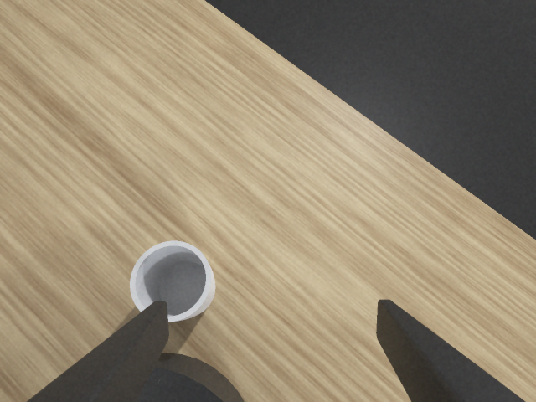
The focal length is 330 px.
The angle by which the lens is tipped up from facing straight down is 20 degrees.
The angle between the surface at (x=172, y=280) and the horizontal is 0 degrees.
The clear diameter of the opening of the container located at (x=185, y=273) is 1.2 inches.
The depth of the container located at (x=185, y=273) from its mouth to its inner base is 1.6 inches.
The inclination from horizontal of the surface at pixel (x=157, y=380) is 0 degrees.
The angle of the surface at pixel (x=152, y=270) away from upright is 1 degree.
